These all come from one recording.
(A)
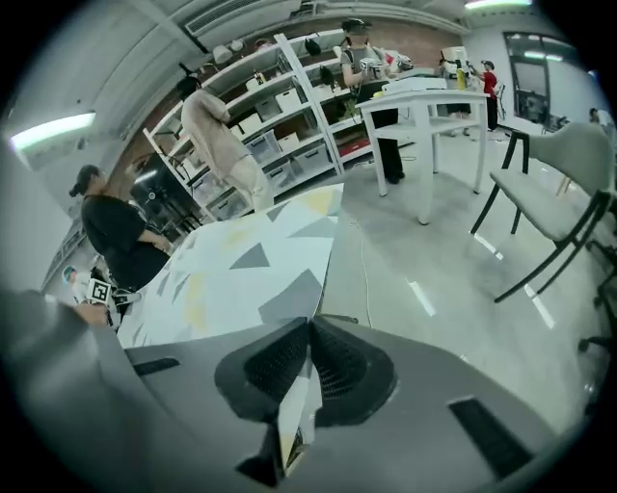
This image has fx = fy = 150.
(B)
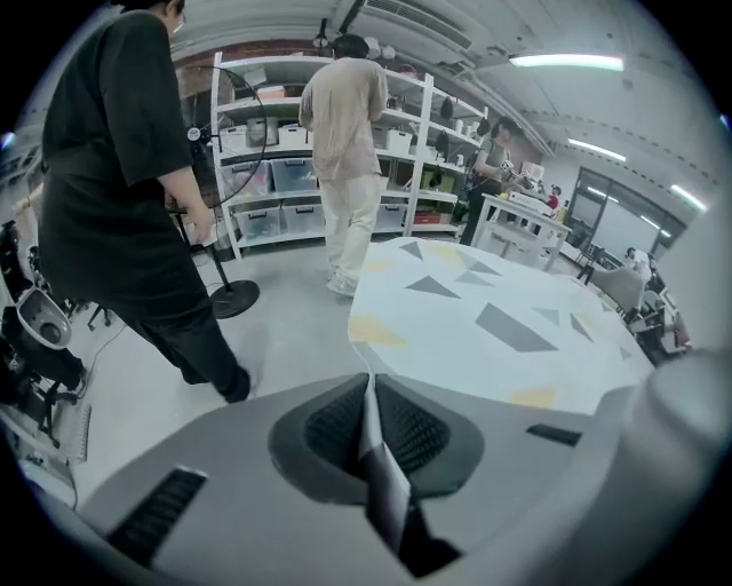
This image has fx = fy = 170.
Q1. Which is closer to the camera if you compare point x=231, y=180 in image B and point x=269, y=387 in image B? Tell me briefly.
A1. Should be point x=269, y=387 in image B.

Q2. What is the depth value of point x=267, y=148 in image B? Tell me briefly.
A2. Approximately 1.06 metres.

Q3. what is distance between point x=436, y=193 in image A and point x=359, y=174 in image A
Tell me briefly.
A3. Looks like 0.97 metres.

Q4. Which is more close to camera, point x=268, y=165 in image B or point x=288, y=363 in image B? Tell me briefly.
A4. Should be point x=288, y=363 in image B.

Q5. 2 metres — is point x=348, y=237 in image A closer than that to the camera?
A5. yes

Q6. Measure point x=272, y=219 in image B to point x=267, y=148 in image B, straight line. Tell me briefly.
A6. Best guess: 0.65 metres.

